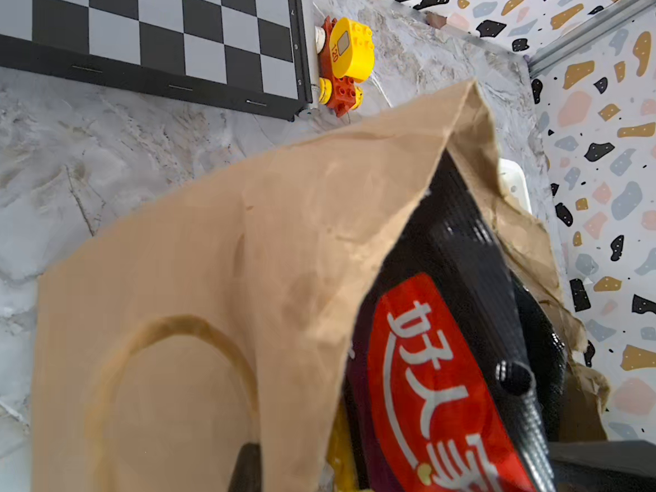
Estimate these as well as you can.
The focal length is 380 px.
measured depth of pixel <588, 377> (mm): 190
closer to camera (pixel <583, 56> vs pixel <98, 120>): pixel <98, 120>
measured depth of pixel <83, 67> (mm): 288
